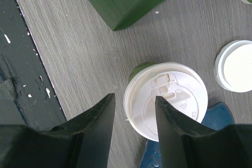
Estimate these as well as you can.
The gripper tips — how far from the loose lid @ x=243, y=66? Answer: 0.221 m.
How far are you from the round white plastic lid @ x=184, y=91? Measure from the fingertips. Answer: 0.053 m.
